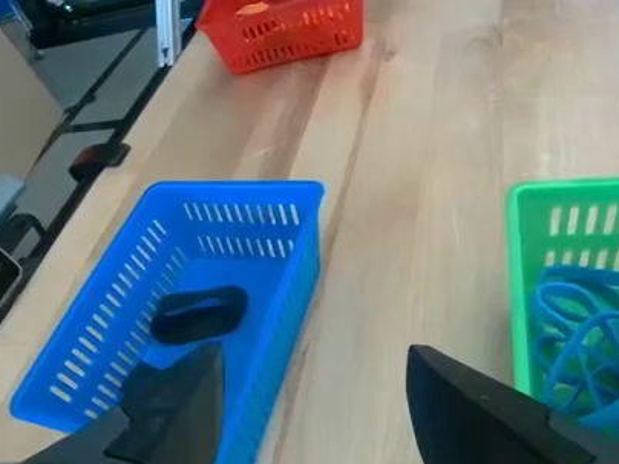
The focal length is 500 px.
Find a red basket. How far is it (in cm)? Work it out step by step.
Pixel: (296, 29)
Edge pixels: (209, 36), (362, 36)
Size in pixels = 362 - 209 = 153 px
True size ≈ 13.5 cm
Distance = focal length · true size / size in pixels = 500 · 13.5 / 153 = 44.1 cm
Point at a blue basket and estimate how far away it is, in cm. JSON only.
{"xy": [212, 235], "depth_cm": 30.8}
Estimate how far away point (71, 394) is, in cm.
24.8
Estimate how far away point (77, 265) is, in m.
0.367
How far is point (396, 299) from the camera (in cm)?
26.5
